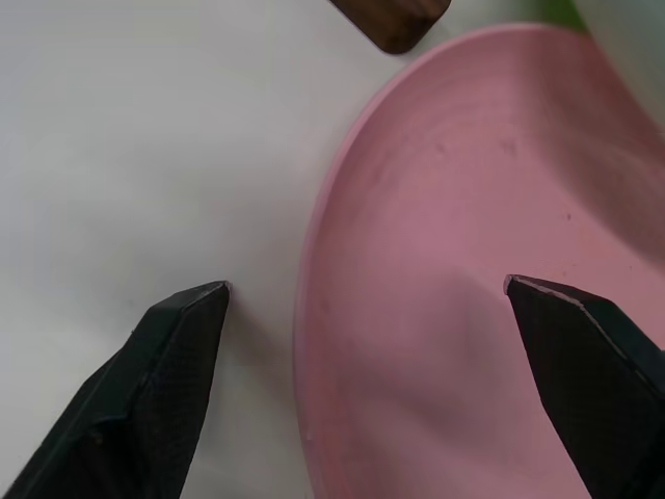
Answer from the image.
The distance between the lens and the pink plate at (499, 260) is 12.6 centimeters.
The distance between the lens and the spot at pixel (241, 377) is 9.9 centimeters.
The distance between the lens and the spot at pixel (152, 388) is 6.3 centimeters.
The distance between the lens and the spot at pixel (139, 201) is 10.3 centimeters.
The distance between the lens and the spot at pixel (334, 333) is 10.9 centimeters.
